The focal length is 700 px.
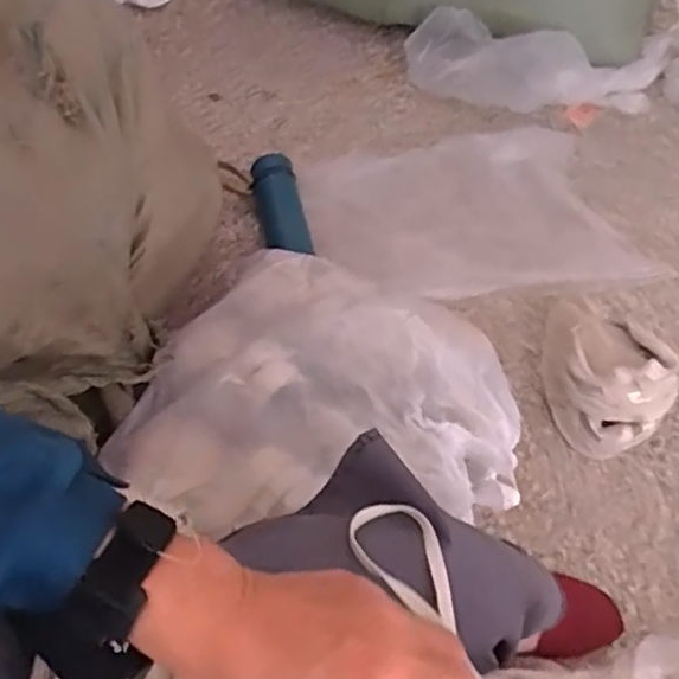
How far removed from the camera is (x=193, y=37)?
1.12m

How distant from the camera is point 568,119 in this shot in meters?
1.12

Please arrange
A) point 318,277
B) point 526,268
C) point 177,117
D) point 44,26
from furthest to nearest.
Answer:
point 526,268
point 318,277
point 177,117
point 44,26

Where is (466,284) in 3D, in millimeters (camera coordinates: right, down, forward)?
(175, -77, 992)

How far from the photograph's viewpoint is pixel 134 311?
0.70 metres

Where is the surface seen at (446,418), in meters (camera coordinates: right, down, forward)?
(0.103, 0.077, 0.696)

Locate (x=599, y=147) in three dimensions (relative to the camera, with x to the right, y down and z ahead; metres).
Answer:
(0.399, -0.299, 1.120)

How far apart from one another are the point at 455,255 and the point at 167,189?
44.5 cm

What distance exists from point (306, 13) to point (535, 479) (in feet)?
2.64

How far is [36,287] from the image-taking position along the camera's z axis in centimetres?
59.9

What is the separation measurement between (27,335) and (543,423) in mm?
642

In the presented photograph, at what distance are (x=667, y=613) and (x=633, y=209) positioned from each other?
566 mm

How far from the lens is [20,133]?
0.63 m

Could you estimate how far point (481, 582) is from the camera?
16.32 inches

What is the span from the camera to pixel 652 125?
1151 millimetres

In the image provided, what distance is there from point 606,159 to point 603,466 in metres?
0.49

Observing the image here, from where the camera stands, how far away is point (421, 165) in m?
1.05

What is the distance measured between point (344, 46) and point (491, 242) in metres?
0.43

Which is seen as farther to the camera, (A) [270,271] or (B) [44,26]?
(A) [270,271]

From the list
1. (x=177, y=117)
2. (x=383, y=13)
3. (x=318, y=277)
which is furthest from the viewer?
(x=383, y=13)

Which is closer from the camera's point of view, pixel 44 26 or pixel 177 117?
pixel 44 26

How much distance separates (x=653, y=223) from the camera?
42.42 inches

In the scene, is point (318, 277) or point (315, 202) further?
point (315, 202)
